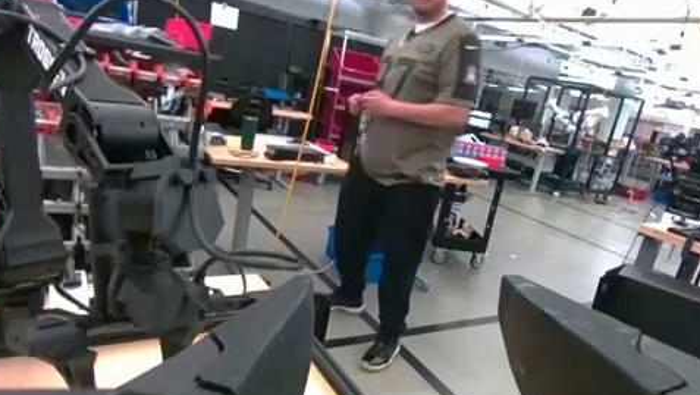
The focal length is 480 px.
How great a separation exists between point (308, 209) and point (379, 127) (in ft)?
8.167

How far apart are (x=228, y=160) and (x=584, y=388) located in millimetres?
2304

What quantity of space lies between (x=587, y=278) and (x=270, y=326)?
430.5 centimetres

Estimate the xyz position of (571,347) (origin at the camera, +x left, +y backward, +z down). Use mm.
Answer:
(-35, -73, 24)

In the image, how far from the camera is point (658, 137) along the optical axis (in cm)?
538.0

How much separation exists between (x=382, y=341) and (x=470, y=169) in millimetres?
1331

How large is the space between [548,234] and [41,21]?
510.9 centimetres

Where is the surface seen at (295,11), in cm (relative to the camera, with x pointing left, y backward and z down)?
(61.6, -543.8, -211.7)

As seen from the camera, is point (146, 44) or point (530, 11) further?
point (530, 11)

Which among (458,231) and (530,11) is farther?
(530,11)

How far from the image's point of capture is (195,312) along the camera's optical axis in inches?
16.67

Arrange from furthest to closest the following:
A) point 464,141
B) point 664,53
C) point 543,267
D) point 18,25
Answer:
point 664,53
point 543,267
point 464,141
point 18,25

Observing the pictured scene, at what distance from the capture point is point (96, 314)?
42.4 centimetres

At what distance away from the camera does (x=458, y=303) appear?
116.85 inches

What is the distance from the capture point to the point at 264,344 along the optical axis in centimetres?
7.0

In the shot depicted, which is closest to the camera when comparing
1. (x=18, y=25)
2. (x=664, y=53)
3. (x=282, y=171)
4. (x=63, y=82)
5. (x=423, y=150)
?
(x=63, y=82)

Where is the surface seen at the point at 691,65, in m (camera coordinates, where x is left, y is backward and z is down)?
(-3.792, -5.161, -1.466)

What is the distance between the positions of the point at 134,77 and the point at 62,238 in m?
1.705

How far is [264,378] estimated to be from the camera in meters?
0.069

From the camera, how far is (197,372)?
0.062m

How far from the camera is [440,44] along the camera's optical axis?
6.197 feet

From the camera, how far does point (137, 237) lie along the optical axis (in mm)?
397

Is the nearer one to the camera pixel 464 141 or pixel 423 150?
pixel 423 150
